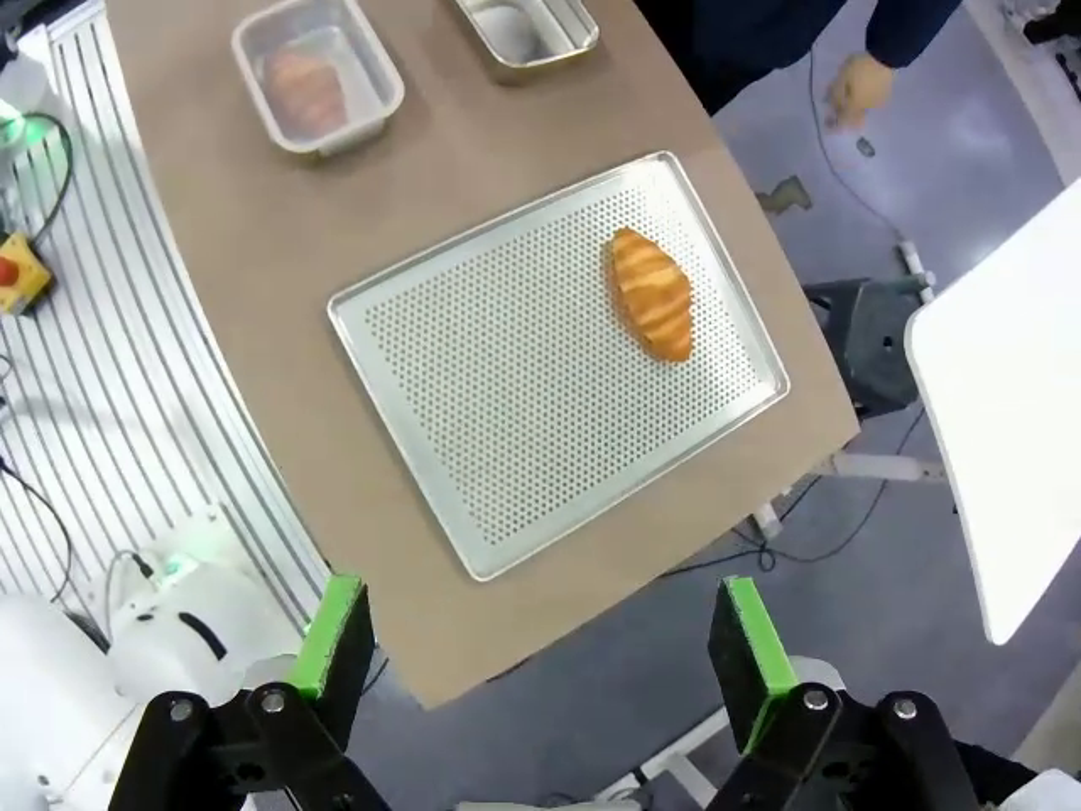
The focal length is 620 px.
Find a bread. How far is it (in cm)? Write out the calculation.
Location: (651, 286)
Opposite edges: (649, 241), (654, 356)
Size in the image = sqrt((654 - 649)^2 + (356 - 241)^2) = 115 px
Physical size ≈ 11.6 cm
Depth = focal length * physical size / size in the image = 620 * 11.6 / 115 = 62.5 cm
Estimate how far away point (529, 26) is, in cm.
61.4
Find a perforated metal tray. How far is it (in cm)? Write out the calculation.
Location: (531, 414)
Opposite edges: (493, 222), (638, 489)
Size in the image = sqrt((638 - 493)^2 + (489 - 222)^2) = 304 px
Physical size ≈ 30.7 cm
Depth = focal length * physical size / size in the image = 620 * 30.7 / 304 = 62.6 cm
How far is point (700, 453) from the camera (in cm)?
63.9
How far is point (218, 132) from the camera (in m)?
0.532
